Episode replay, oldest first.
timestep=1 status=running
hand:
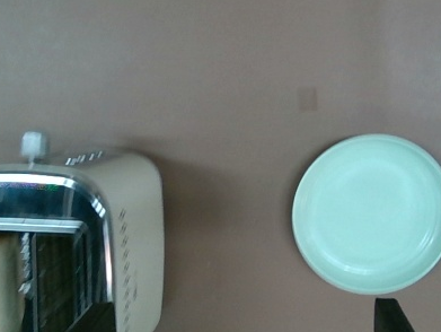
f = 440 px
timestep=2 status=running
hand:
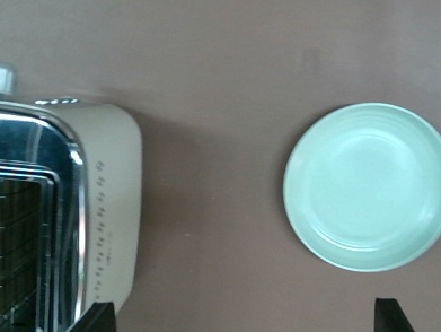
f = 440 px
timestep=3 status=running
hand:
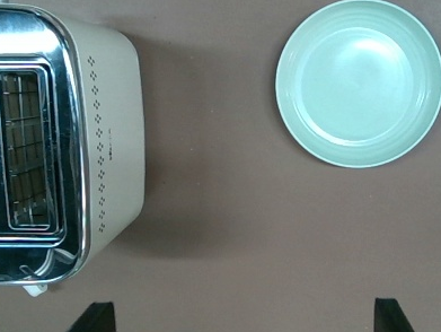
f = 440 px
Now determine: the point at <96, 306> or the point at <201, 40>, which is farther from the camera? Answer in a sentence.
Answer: Comparing how far the point at <96, 306> and the point at <201, 40> are from the camera, the farther is the point at <201, 40>.
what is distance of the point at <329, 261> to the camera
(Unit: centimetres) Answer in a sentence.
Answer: In camera coordinates, the point at <329, 261> has a depth of 56.7 cm.
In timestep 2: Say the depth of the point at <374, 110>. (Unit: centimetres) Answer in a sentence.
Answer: The depth of the point at <374, 110> is 47.7 cm.
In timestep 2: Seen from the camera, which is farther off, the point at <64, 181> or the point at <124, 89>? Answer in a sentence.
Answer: Ranking the point at <64, 181> and the point at <124, 89> by depth, the farther comes out as the point at <124, 89>.
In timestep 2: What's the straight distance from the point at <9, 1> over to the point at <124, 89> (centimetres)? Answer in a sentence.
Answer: In the real scene, the point at <9, 1> and the point at <124, 89> are separated by 15.7 cm, point to point.
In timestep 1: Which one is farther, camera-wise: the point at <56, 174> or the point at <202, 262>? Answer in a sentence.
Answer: Of the pair the point at <56, 174> and the point at <202, 262>, the one farther out is the point at <202, 262>.
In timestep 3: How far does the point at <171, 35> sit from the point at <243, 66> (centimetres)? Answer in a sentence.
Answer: The straight-line distance between the point at <243, 66> and the point at <171, 35> is 9.6 cm.
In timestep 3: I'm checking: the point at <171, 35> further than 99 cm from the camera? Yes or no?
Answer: No.
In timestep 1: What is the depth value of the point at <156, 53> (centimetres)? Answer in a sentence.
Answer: Relative to the camera, the point at <156, 53> sits at a depth of 55.7 cm.
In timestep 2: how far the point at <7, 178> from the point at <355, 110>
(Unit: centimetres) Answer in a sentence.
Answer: distance from the point at <7, 178> to the point at <355, 110> is roughly 34.5 cm
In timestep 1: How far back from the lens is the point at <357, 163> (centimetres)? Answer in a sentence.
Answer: From where the picture was taken, the point at <357, 163> is about 53.0 cm away.
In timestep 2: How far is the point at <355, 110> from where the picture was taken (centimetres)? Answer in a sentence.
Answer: Relative to the camera, the point at <355, 110> sits at a depth of 47.8 cm.
